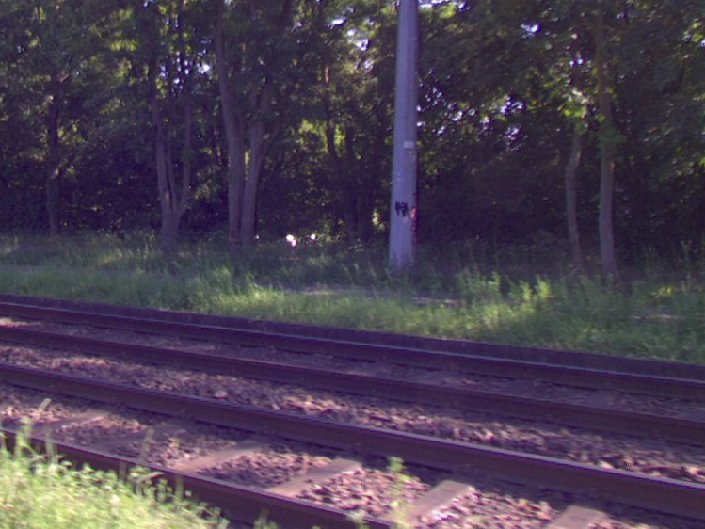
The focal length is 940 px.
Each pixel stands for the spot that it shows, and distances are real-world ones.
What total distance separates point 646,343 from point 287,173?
22708 mm

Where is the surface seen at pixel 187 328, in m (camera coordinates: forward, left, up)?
(11.43, 2.01, -0.78)

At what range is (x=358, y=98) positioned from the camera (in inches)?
1117

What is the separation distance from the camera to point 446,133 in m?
24.2

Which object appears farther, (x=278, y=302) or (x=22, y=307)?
(x=22, y=307)

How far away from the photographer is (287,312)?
36.3 feet

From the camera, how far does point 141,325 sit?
35.2ft

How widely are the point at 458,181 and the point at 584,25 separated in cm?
1230

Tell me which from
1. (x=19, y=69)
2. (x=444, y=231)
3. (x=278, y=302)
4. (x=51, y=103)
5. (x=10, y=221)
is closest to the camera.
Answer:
(x=278, y=302)

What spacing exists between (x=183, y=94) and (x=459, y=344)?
14689 mm

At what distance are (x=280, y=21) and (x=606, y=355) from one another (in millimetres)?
13793

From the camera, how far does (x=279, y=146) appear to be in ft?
88.0

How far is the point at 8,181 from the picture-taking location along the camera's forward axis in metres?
32.9

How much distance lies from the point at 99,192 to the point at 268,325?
24.1m

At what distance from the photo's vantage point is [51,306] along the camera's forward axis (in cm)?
1251

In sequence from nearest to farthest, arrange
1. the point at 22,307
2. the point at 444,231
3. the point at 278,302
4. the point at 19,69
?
the point at 278,302
the point at 22,307
the point at 444,231
the point at 19,69

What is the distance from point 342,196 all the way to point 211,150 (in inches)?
173

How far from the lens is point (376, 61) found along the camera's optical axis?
93.2 feet

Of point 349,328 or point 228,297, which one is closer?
point 349,328

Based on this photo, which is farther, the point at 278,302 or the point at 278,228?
the point at 278,228

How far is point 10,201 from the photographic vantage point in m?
34.6

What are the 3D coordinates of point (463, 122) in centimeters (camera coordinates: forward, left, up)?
(2800, -306, 397)

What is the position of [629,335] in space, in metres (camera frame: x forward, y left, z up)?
(9.58, -2.47, -0.61)
